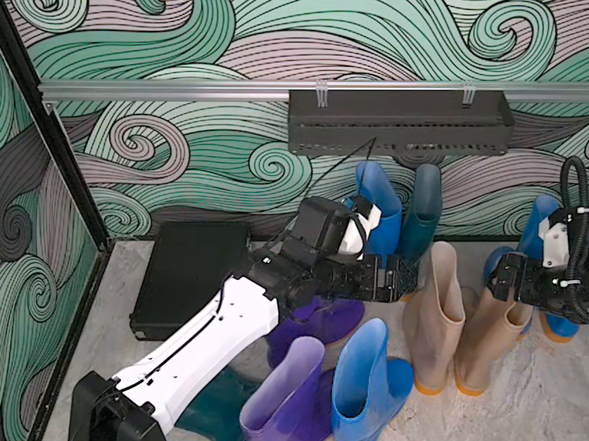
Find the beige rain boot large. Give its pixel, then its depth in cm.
(431, 334), 81.5 cm
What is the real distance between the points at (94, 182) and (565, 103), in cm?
101.9
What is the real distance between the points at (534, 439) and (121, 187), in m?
1.010
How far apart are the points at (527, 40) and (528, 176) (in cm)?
32.6
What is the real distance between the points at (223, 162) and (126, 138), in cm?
20.4
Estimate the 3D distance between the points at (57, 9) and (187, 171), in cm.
37.9
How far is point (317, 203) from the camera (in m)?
0.622
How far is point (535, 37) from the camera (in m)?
0.914
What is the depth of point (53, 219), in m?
1.061
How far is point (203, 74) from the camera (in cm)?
95.1
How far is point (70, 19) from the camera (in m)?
0.888
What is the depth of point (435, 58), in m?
0.943
